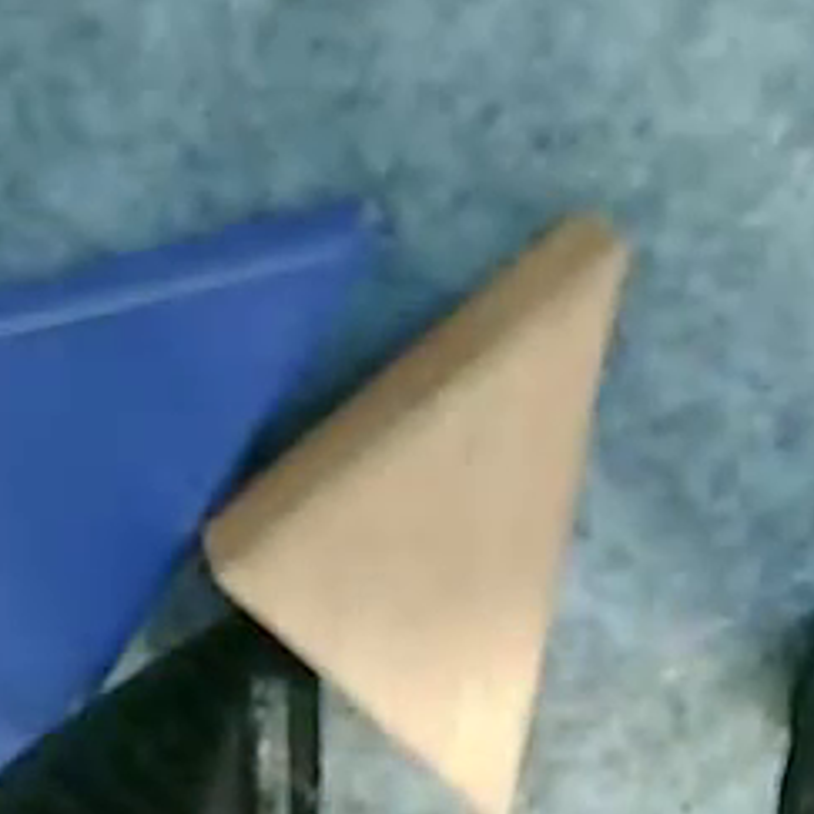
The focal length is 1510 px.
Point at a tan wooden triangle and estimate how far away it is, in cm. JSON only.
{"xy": [396, 551], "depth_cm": 10.5}
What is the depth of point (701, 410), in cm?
11.0
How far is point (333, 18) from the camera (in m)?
0.10
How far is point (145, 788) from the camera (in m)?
0.10
